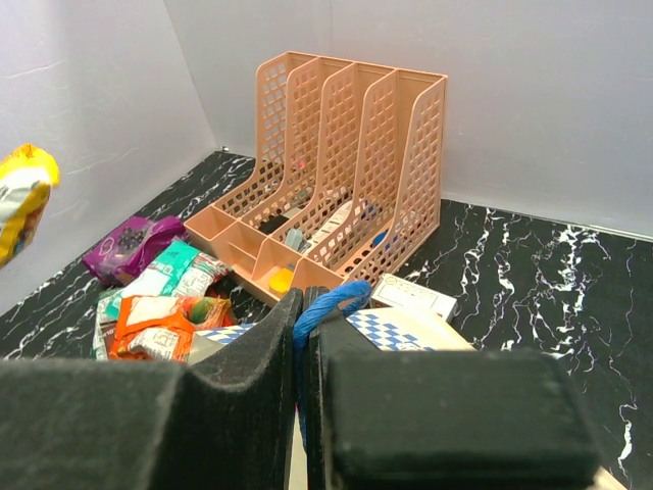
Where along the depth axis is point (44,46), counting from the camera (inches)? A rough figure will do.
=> 28 inches
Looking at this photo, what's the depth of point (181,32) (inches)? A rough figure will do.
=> 35 inches
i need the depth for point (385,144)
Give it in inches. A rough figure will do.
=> 25 inches
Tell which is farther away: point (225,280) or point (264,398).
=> point (225,280)
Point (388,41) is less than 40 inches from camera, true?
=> yes
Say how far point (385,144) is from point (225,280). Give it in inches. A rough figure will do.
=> 14 inches
